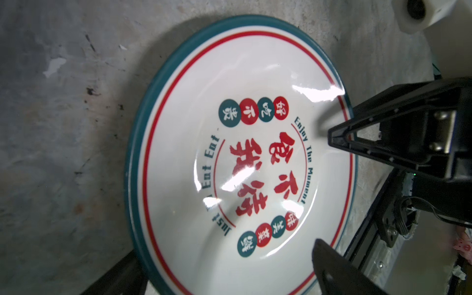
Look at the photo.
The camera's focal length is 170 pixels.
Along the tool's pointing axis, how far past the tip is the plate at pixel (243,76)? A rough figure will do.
3 in
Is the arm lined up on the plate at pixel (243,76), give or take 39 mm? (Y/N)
N
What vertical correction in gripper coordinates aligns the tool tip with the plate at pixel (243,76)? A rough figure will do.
up 3 in
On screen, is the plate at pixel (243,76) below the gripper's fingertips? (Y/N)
N
